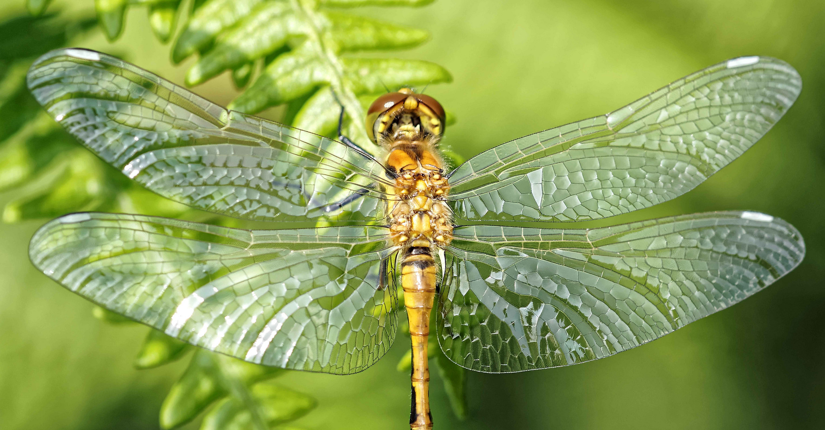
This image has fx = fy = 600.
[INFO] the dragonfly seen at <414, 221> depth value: 0.044 meters
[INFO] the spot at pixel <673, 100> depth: 0.042 meters
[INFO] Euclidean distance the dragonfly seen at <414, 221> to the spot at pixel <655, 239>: 0.016 meters
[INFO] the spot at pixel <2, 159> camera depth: 0.046 meters
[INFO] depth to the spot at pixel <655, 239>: 0.040 meters
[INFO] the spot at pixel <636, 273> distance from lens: 0.040 meters
